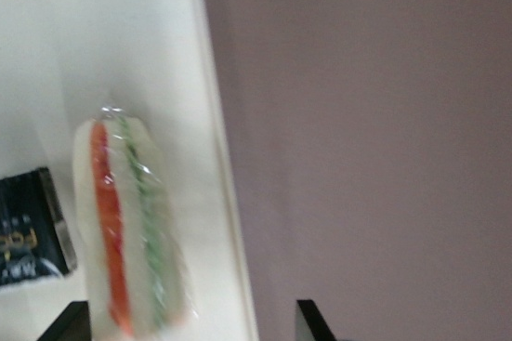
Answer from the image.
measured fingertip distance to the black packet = 138 mm.
